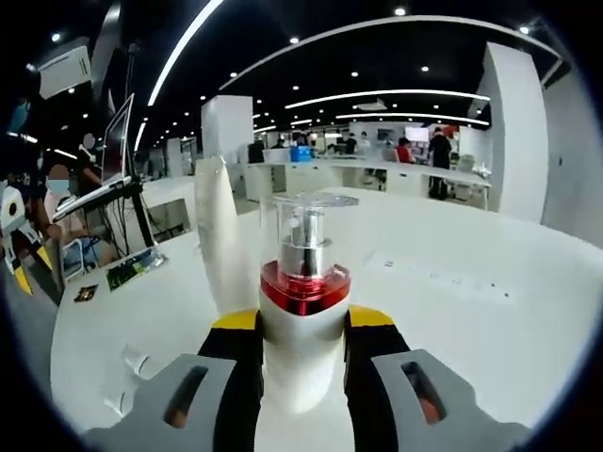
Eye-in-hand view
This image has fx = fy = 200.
Seen from the camera, the red-collared pump bottle located at (303, 311) lies at a depth of 8.1 centimeters.
The depth at the spot at (178, 332) is 18.4 centimeters.
The spot at (415, 145) appears at a camera distance of 384.2 centimeters.
